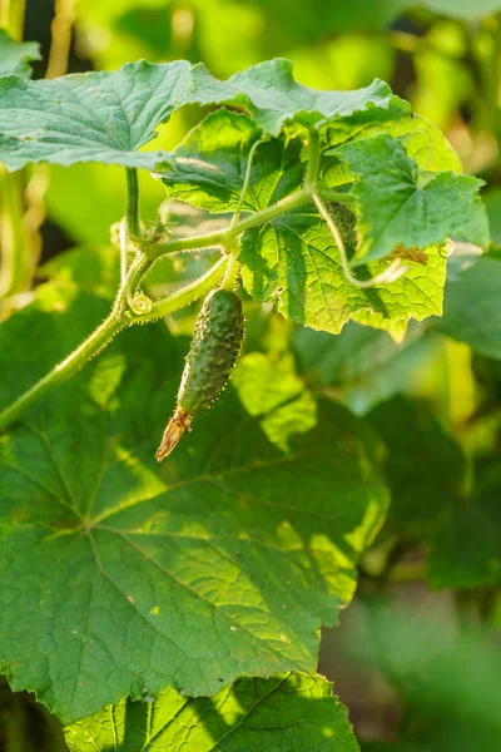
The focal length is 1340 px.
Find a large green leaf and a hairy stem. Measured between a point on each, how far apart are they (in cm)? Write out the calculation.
Large green leaf: at (299, 232), depth ~ 49.5 cm
Hairy stem: at (231, 229), depth ~ 47.8 cm
Gap in the image plane ~ 2.5 cm
Depth gap = 49.5 - 47.8 = 1.7 cm
Straight-line distance = sqrt(gap in the image plane**2 + depth gap**2) = sqrt(2.5**2 + 1.7**2) = 3.0 cm
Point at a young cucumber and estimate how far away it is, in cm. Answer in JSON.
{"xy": [206, 362], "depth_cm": 47.0}
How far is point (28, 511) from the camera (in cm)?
54.4
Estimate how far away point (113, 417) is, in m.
0.593
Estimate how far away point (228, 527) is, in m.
0.559
